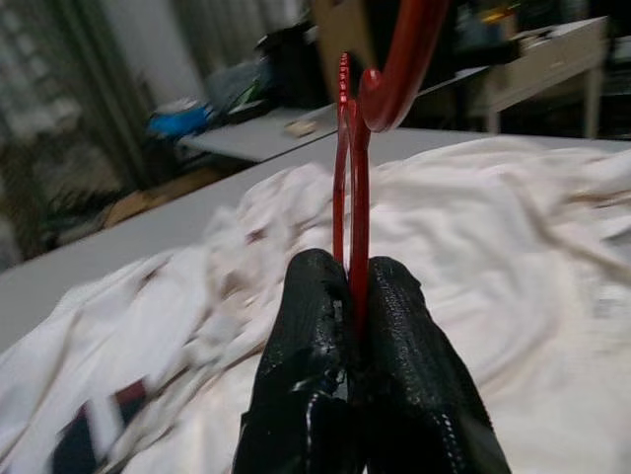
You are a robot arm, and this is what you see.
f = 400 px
As seen in the photo, which lies farther from the camera: pixel column 432, row 202 or pixel column 534, row 233?
Answer: pixel column 432, row 202
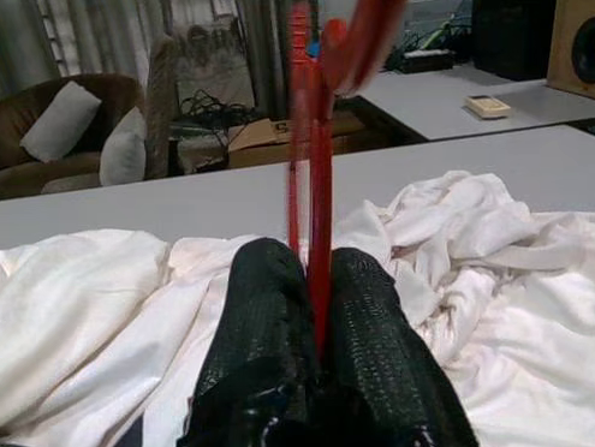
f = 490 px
As seen in the photo, which lies farther from the camera: pixel column 135, row 400 or pixel column 245, row 301?
Answer: pixel column 135, row 400
